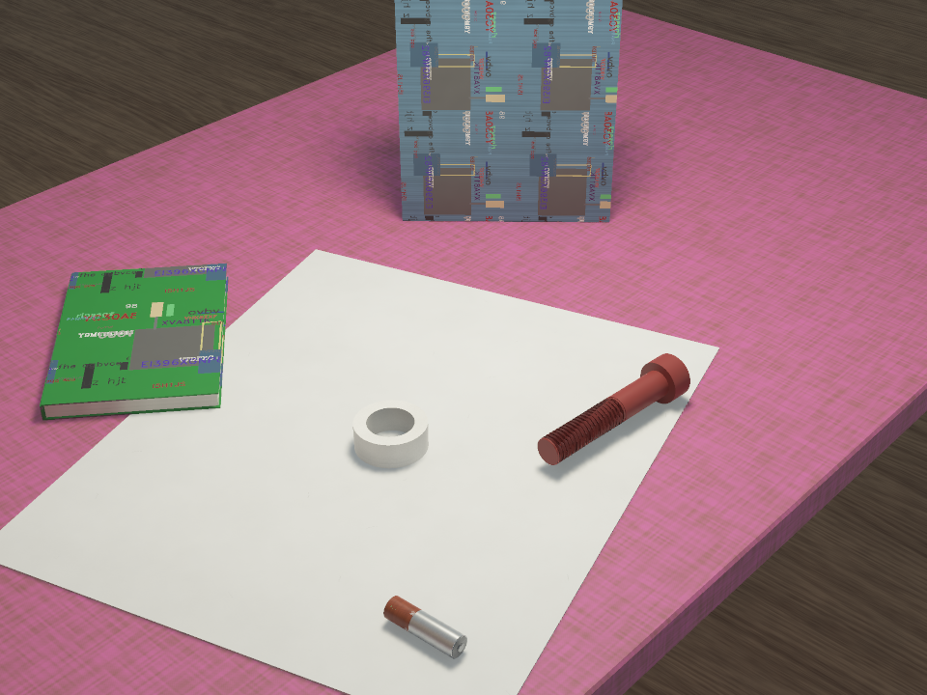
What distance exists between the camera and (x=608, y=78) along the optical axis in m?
1.113

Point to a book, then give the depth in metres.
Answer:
[138, 343], 1.012 metres

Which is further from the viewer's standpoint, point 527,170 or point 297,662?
point 527,170

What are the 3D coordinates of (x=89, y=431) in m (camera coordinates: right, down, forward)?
(-0.253, 0.057, 0.949)

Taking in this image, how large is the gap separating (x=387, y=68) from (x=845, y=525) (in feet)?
2.737

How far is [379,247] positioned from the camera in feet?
3.784

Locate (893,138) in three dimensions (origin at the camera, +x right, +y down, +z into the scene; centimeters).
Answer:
(40.3, -19.6, 131.6)

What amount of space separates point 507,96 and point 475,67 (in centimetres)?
3.5

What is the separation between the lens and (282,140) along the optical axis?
132.2cm

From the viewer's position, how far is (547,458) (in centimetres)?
90.3

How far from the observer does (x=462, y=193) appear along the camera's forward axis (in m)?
1.173

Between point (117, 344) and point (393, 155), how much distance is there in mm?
379

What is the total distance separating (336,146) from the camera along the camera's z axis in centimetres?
131.1

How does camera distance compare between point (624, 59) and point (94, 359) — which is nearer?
point (94, 359)

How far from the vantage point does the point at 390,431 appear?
94.4cm

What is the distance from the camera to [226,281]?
1106mm

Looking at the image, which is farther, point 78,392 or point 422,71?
point 422,71

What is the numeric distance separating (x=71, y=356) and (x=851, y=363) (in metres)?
0.557
